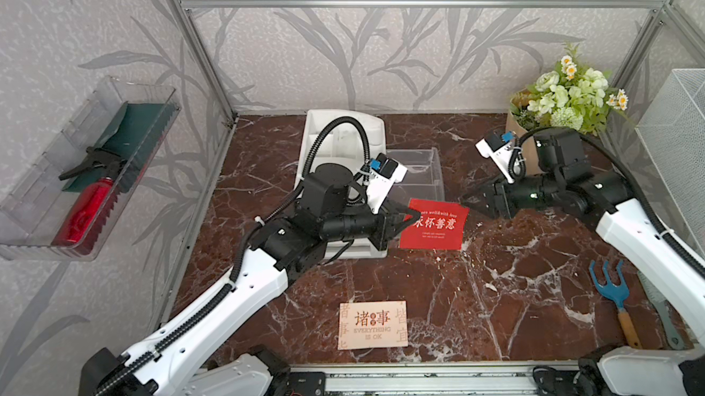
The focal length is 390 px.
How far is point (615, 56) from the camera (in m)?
1.119
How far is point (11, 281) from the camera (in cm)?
58.1
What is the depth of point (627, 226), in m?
0.504
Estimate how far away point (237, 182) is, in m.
1.071
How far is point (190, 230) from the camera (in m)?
1.029
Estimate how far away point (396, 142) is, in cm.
116.2
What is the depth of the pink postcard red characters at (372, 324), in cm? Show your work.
Opposite edges: (338, 326), (406, 323)
Actual span ≈ 14.4 cm
Span in pixels = sqrt((406 - 338)^2 + (326 - 323)^2) = 68 px
Depth = focal length * actual span / span in pixels = 390 * 14.4 / 68 = 82.6 cm
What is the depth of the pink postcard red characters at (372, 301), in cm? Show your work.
Opposite edges: (339, 302), (406, 300)
Actual span ≈ 14.5 cm
Span in pixels = sqrt((406 - 339)^2 + (302 - 300)^2) = 67 px
Depth = focal length * actual span / span in pixels = 390 * 14.5 / 67 = 84.4 cm
